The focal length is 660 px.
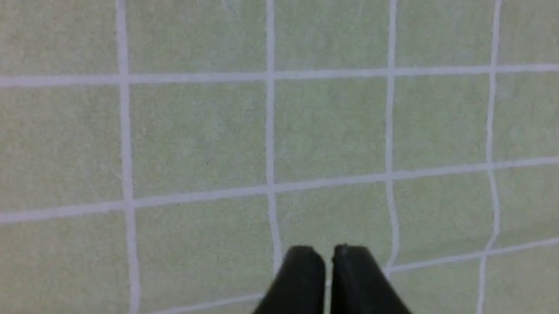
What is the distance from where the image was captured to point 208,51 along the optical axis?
0.211 meters

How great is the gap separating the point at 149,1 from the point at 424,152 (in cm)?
11.7

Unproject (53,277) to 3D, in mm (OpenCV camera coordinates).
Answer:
(-68, 36, 206)

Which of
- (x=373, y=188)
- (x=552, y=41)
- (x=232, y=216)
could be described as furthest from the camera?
(x=552, y=41)

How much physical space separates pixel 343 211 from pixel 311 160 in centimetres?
2.4

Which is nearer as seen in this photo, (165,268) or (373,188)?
(165,268)

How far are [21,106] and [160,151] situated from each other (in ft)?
0.137

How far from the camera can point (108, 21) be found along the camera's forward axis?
0.198 m

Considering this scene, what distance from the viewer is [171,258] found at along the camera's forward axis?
0.218 meters

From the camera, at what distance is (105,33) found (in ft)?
0.651

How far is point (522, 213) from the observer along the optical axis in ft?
0.908

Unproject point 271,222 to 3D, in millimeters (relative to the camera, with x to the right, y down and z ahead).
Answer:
(-3, 23, 230)

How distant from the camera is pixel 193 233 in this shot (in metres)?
0.220

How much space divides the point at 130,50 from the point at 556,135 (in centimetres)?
18.1

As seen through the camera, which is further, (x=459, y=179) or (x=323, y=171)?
(x=459, y=179)

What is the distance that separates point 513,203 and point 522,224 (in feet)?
0.038

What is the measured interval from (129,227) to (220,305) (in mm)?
43

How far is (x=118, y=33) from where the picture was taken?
200mm

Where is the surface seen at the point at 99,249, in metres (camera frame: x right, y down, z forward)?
(-0.055, 0.029, 0.209)

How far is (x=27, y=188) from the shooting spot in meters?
0.198

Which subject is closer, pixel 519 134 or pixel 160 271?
pixel 160 271

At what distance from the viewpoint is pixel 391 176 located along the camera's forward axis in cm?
24.7

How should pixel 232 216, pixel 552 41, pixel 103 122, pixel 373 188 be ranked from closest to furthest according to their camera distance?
pixel 103 122
pixel 232 216
pixel 373 188
pixel 552 41
